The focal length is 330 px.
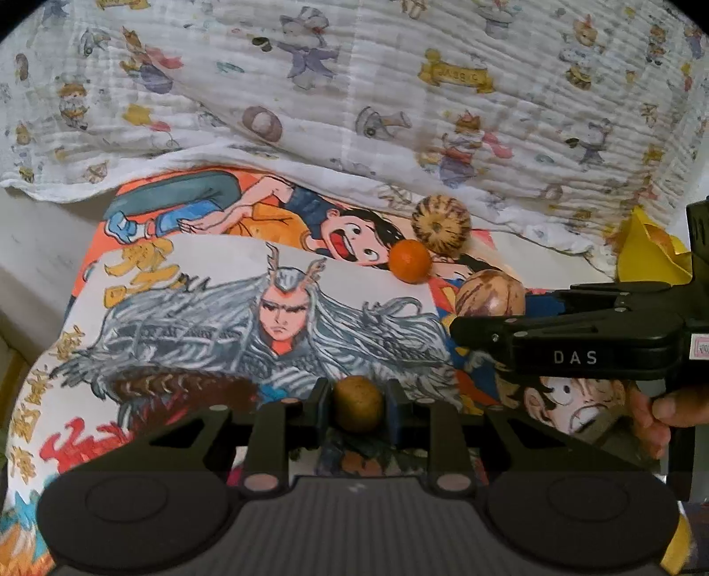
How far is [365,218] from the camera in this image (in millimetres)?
288

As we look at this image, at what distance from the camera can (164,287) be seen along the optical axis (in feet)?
0.595

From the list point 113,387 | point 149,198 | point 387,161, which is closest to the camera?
point 113,387

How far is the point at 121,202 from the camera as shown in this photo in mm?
218

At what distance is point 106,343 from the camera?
0.146 meters

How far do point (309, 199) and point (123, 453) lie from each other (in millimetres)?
253

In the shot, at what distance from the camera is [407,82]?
0.720 feet

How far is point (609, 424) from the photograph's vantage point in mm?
181

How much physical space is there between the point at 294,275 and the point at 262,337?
2.13 inches

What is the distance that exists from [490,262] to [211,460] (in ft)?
0.986

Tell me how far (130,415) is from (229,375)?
0.057 metres

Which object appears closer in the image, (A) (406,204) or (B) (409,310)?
(B) (409,310)

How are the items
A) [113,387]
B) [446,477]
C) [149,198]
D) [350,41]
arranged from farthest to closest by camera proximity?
[149,198]
[350,41]
[113,387]
[446,477]

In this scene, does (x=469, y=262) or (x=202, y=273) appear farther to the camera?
(x=469, y=262)

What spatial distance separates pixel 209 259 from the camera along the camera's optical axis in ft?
0.672

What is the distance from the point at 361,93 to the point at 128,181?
225 millimetres

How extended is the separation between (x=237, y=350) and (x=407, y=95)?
9.20 inches

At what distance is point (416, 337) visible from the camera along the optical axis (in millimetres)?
214

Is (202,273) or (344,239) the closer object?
(202,273)

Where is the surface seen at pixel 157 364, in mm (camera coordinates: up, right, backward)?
(-31, -106, -149)

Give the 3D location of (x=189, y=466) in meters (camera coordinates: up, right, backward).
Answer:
(-0.036, -0.038, -0.060)

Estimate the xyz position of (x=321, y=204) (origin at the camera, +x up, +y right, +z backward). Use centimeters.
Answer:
(9.0, -3.2, -27.8)

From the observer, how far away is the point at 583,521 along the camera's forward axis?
0.124 feet
